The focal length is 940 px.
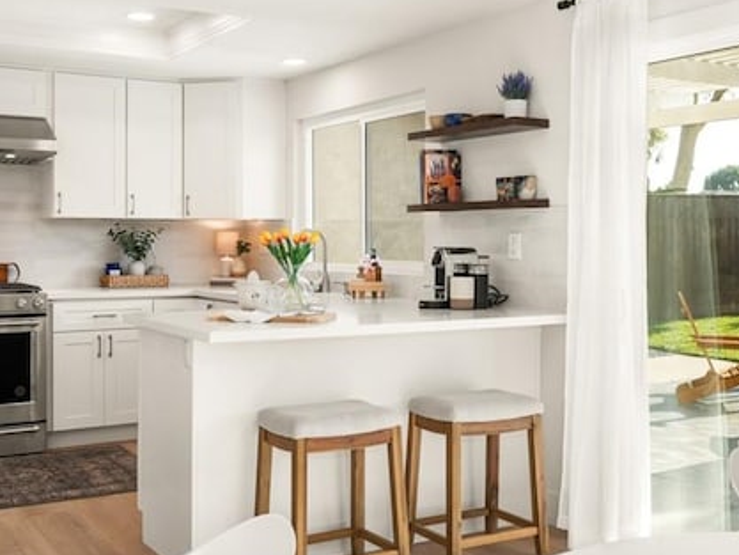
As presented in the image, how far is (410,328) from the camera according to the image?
3513mm

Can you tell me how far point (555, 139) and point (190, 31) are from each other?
91.1 inches

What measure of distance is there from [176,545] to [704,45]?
2722 millimetres

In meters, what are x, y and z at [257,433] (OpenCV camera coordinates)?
(-0.41, 0.57, 3.48)

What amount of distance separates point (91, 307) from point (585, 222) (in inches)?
128

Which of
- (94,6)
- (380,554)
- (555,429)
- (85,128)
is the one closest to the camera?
(380,554)

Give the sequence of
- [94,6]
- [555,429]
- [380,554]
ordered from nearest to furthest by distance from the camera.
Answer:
[380,554] → [555,429] → [94,6]

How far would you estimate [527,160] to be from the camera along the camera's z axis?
4296 millimetres

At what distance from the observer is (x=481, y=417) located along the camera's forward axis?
11.5ft

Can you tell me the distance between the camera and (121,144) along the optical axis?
6.03m

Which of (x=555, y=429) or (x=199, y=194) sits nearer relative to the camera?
(x=555, y=429)

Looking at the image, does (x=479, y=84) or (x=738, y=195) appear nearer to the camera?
(x=738, y=195)

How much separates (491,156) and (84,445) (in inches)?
122

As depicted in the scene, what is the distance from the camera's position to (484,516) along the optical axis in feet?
12.9

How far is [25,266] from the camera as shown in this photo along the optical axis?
611 cm

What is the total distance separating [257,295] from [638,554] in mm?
2233

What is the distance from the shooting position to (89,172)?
5.94 meters

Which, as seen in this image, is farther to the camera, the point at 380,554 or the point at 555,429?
the point at 555,429

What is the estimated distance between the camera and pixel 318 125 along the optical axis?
20.3 ft

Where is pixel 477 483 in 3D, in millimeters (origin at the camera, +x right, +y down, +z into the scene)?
(460, 875, 4044)

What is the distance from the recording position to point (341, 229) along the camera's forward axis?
5994 millimetres

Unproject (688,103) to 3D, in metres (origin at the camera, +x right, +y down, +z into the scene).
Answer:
(1.24, -0.67, 3.64)

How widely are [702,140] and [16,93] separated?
4.07 meters
